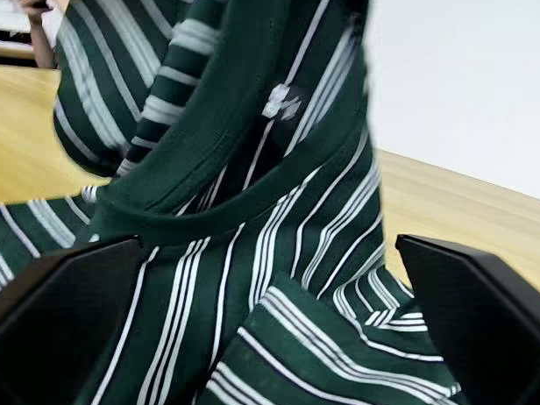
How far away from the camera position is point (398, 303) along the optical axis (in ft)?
0.573

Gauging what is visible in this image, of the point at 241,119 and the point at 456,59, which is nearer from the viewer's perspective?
the point at 241,119

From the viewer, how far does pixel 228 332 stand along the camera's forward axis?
0.125 m

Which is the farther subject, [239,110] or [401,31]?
[401,31]

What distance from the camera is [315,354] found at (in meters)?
0.126

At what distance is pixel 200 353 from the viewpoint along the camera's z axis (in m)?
0.115

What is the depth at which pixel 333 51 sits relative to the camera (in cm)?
12.6

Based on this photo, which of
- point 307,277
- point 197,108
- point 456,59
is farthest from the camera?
point 456,59

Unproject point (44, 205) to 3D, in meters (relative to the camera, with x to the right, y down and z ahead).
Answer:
(-0.157, 0.002, 0.185)

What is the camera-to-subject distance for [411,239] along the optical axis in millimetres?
89

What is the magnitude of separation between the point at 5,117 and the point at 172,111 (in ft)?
1.179

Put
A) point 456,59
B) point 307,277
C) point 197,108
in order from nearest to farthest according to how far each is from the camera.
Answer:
point 197,108 < point 307,277 < point 456,59

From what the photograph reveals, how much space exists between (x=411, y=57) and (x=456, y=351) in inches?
28.44

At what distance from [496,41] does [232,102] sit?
27.30 inches

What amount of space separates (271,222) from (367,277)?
0.297 feet

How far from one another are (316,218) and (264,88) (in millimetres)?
80

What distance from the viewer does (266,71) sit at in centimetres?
11.7

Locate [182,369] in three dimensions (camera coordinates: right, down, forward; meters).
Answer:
(-0.037, 0.070, 0.109)

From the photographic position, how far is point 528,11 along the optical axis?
49.8cm

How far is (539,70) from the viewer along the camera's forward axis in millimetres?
519

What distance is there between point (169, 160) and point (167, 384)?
0.304 feet

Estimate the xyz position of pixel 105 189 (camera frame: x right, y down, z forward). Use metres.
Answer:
(-0.076, -0.006, 0.124)
